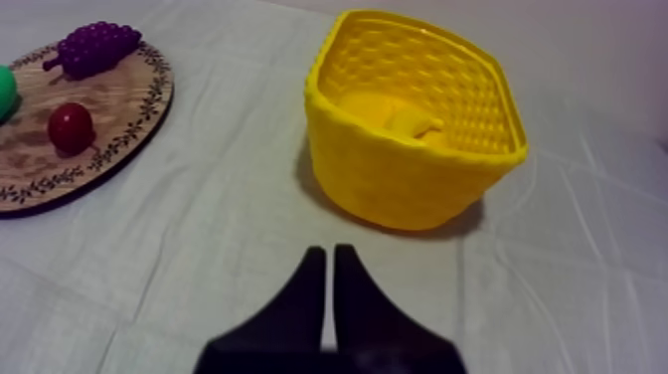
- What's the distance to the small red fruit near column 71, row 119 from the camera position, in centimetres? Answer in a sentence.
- Looking through the camera, the small red fruit near column 71, row 119 is about 28.5 centimetres away.
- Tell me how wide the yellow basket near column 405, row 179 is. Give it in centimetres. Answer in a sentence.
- Edge to edge, the yellow basket near column 405, row 179 spans 15.8 centimetres.
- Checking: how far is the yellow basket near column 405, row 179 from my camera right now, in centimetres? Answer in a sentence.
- The yellow basket near column 405, row 179 lies at roughly 27.1 centimetres from the camera.
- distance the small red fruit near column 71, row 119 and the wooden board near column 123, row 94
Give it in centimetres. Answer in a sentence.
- The small red fruit near column 71, row 119 and the wooden board near column 123, row 94 are 9.4 centimetres apart.
